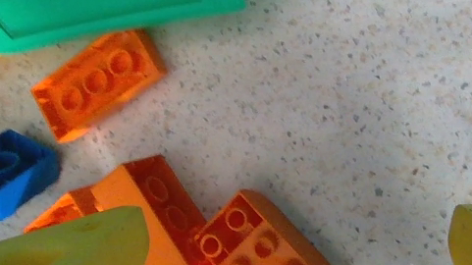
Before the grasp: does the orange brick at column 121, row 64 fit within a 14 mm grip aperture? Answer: Nope
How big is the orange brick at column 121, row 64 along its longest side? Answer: 66 mm
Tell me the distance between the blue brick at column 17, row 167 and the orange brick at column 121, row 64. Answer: 69 mm
